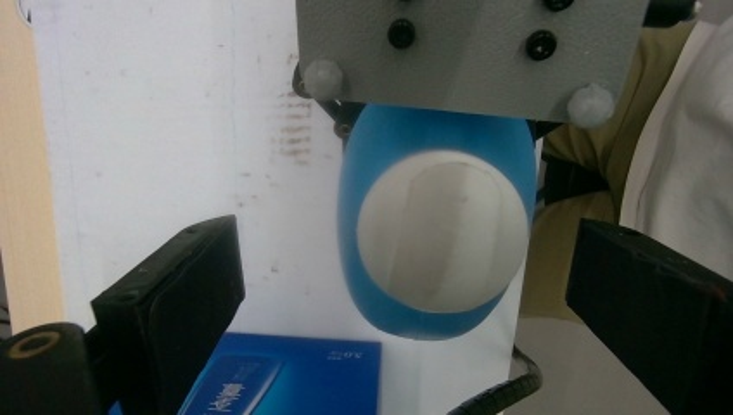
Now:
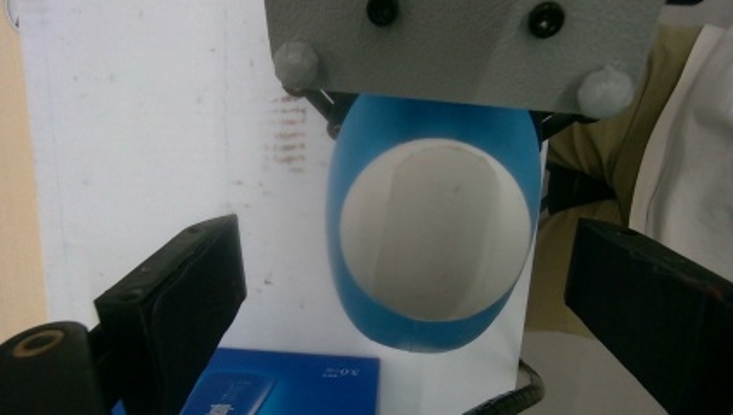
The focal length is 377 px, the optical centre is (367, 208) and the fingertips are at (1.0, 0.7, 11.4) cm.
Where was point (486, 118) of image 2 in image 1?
[489, 128]
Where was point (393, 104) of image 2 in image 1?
[404, 114]
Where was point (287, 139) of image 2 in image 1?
[293, 132]
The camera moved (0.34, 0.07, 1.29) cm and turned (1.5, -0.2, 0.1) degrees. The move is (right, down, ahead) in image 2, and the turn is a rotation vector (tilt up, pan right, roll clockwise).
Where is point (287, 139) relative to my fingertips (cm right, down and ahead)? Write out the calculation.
Match in image 1: (293, 132)
Lens distortion: small
Corrected for the turn = (293, 132) rotated by (-1.5, 0.2, -0.1) degrees = (295, 142)
Disparity in x = 295 - 287 = 8 px, too small to triangulate
Estimated depth: about 35.6 cm
Right of the camera = (x - centre x) * depth / focal length = (287 - 367) * 35.6 / 377 = -7.6 cm
Down from the camera = (y - centre y) * depth / focal length = (139 - 208) * 35.6 / 377 = -6.5 cm
From the fingertips = (right, down, depth) - fingertips = (-7.6, -6.5, 35.6) - (1.0, 0.7, 11.4) = (-8.6, -7.2, 24.2) cm
If I closed now, would that point be between the fingertips? no
